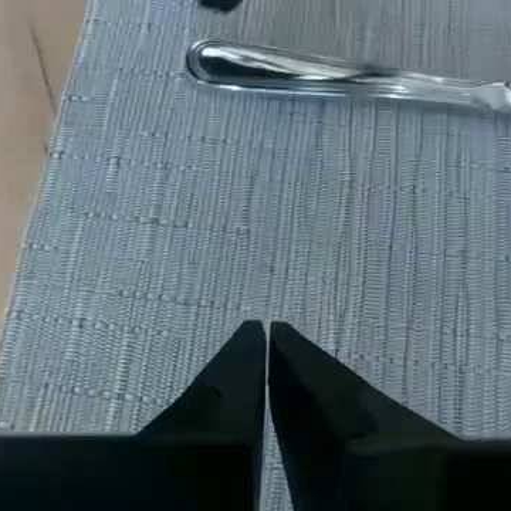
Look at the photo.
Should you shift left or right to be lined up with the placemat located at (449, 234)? Right.
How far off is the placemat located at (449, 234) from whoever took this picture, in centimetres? About 14.4 cm.
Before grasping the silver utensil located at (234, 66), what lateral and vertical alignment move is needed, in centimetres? Left 0.7 cm, then up 6.5 cm.
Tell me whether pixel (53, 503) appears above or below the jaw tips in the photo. Below.
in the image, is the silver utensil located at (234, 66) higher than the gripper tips Yes.
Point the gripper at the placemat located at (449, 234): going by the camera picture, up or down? Up.
